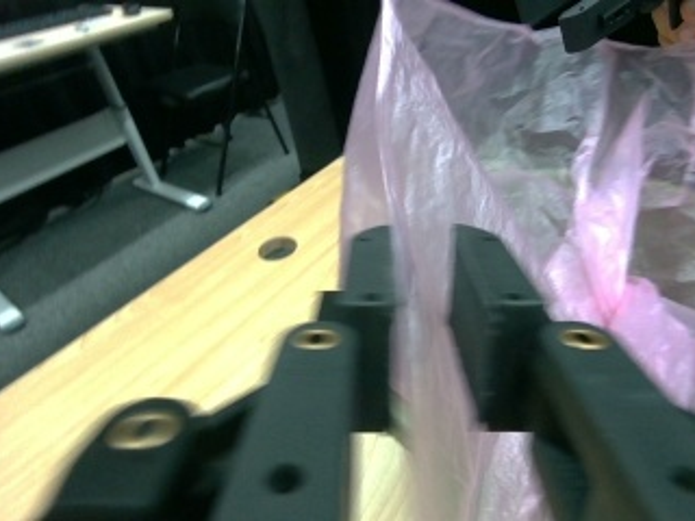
Q1. If I'm looking through this camera, how far away is pixel (305, 148) (m)?
A1. Estimated at 1.76m.

Q2. What's the depth of pixel (237, 209) in this frame (m)?
A2. It's about 2.00m away.

Q3. between pixel (150, 166) and pixel (16, 291) which is further from camera
A3. Pixel (150, 166) is further away.

Q4. What's the distance to pixel (155, 124) from the camera position (m)?
A4. Around 2.35m.

Q5. From pixel (124, 163), how far is pixel (155, 124) (m)?
A5. Somewhere around 0.24m.

